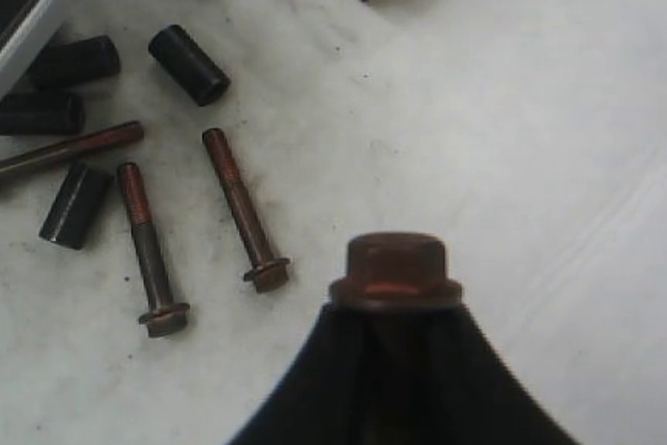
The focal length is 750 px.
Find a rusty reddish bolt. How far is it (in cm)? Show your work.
Position in the image: (167, 319)
Opposite edges: (144, 185), (167, 336)
Size in pixels = √((167 - 144)² + (336 - 185)²) = 153 px
Actual size ≈ 6.6 cm
Depth = focal length · actual size / size in pixels = 750 · 6.6 / 153 = 32.4 cm
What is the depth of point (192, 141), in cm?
33.6
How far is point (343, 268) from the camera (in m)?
0.327
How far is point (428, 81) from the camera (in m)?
0.344
